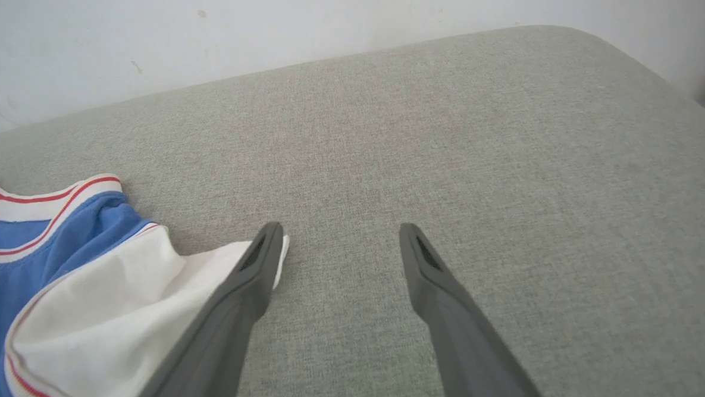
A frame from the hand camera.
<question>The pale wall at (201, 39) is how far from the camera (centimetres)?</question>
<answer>39.3</answer>
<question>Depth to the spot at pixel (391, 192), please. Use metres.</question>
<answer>0.185</answer>
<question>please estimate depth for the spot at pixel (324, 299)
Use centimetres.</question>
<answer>14.9</answer>
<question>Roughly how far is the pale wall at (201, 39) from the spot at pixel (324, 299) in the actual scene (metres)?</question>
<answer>0.415</answer>
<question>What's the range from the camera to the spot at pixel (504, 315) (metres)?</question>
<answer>0.138</answer>
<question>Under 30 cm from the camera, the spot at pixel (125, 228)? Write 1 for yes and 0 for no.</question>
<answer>1</answer>
